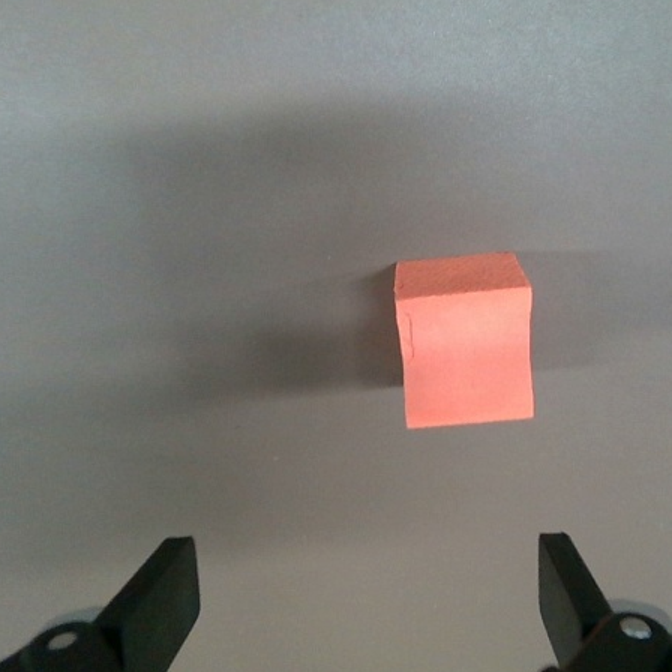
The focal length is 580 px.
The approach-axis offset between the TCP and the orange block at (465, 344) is 10.0 centimetres.
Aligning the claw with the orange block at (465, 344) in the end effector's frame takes 3.8 centimetres right and 4.4 centimetres up.
